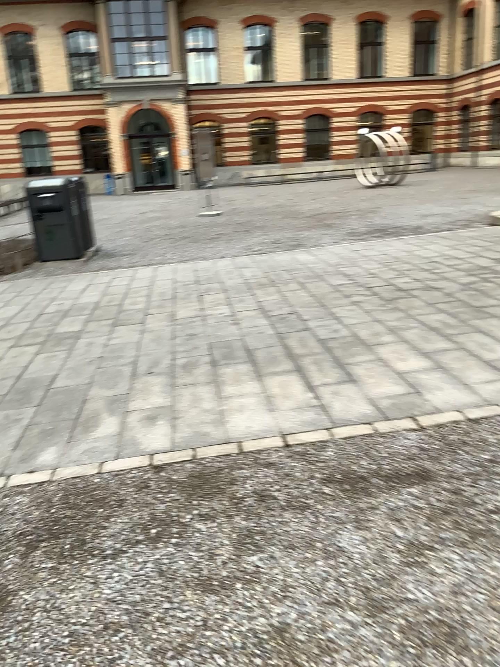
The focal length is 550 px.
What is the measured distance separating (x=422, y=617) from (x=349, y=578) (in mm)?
277

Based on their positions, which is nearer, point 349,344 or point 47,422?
point 47,422

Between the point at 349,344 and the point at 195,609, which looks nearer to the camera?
the point at 195,609

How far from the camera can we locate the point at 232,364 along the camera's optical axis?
4.10 metres

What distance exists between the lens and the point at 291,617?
1.81m

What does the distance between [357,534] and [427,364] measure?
184 centimetres

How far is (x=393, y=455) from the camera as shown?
2.73m

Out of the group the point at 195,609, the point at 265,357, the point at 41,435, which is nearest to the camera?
the point at 195,609

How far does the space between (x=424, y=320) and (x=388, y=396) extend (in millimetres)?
1517

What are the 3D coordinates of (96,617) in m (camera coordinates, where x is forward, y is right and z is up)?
(1.90, -0.52, -1.00)

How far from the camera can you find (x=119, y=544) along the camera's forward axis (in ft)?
7.41

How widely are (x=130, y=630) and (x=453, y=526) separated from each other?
4.17 feet

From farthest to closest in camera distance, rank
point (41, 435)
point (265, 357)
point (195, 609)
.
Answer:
point (265, 357) → point (41, 435) → point (195, 609)

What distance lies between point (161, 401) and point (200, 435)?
581 mm

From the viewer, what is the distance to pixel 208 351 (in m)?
4.41

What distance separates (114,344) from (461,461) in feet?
10.2

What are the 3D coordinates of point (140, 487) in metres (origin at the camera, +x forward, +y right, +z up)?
(2.66, -0.52, -0.77)

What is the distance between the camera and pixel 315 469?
2689 millimetres

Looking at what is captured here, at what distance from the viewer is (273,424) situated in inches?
124

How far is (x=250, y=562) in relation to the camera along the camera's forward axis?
208cm

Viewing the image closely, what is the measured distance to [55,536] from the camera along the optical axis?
236 centimetres

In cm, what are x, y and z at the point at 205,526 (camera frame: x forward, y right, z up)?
(232, -18, -84)
